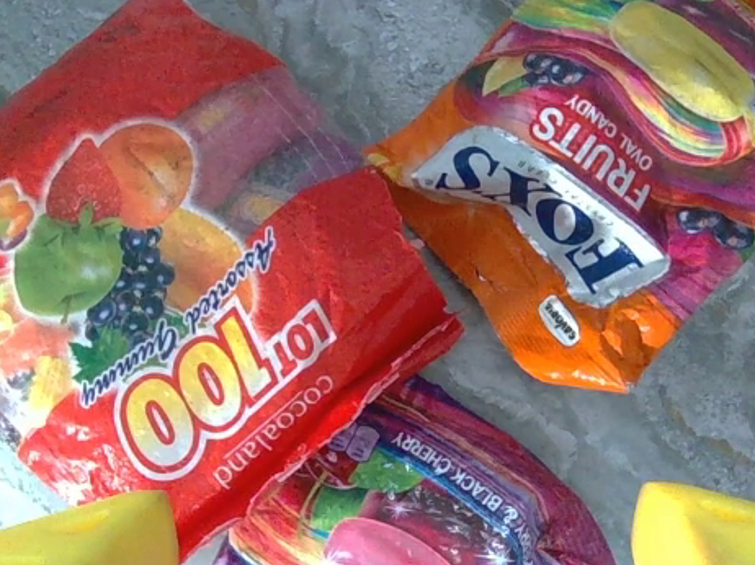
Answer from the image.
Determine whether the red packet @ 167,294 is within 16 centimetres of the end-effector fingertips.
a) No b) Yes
b
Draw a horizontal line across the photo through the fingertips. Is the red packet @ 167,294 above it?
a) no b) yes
b
